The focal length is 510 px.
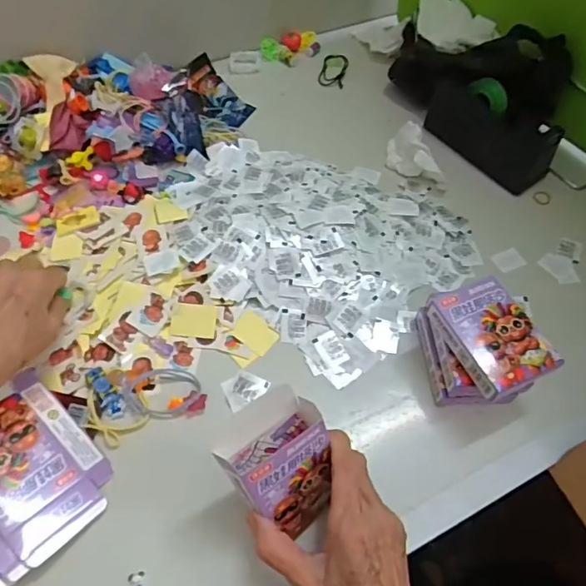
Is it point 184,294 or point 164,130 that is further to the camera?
point 164,130

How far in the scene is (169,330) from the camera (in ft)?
1.53

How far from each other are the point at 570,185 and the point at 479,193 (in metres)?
0.11

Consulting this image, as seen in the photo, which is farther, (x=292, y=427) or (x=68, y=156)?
(x=68, y=156)

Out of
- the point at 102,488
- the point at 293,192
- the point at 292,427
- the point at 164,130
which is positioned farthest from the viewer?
the point at 164,130

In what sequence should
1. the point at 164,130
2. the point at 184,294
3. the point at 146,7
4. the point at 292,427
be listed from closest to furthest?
the point at 292,427 < the point at 184,294 < the point at 164,130 < the point at 146,7

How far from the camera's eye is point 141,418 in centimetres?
42.7

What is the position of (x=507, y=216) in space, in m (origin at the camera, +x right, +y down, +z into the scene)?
(0.237, -0.084, 0.562)

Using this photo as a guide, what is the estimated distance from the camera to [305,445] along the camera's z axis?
34.1cm

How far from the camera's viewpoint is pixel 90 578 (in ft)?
1.20

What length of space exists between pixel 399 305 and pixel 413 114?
290 millimetres

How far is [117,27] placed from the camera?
75.8 centimetres

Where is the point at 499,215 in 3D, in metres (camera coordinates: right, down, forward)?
(0.228, -0.086, 0.563)

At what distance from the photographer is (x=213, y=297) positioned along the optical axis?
478 mm

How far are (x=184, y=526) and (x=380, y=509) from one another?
0.15 m

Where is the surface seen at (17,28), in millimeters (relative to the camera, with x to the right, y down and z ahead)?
(-373, -357, 687)

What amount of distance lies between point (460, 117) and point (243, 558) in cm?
51.3

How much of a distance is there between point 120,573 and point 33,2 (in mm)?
711

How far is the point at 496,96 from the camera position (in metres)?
0.55

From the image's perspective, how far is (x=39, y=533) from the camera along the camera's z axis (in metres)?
0.36

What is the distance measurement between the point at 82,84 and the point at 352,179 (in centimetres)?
33.7

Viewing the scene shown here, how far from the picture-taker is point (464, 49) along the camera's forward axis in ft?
1.91

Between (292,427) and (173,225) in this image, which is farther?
(173,225)
